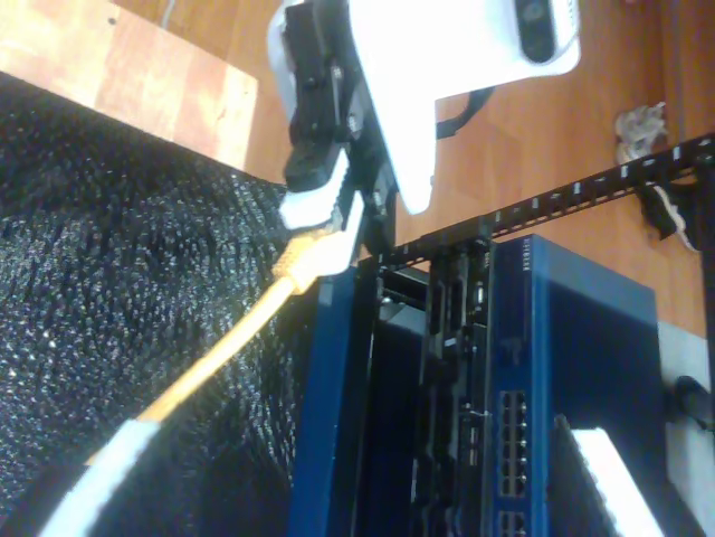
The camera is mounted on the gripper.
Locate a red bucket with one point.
There isn't a red bucket in this view.
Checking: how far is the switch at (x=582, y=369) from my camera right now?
The camera is 619 millimetres from the switch at (x=582, y=369).
